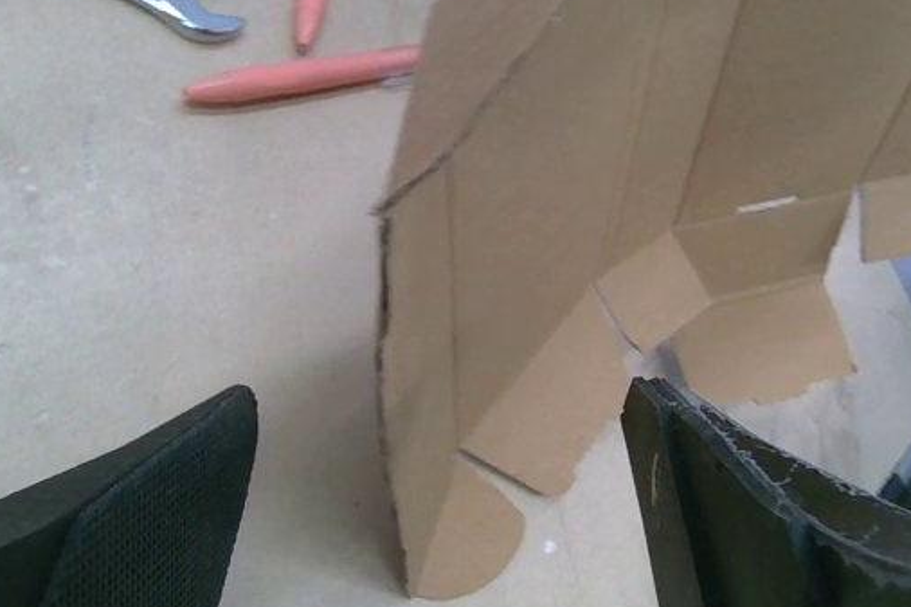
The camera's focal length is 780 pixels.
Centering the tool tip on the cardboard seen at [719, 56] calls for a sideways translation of 0.08 m to the right.
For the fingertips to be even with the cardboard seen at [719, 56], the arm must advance 0.14 m.
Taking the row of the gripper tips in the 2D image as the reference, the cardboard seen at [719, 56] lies above it.
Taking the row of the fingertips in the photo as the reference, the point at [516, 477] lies below it.
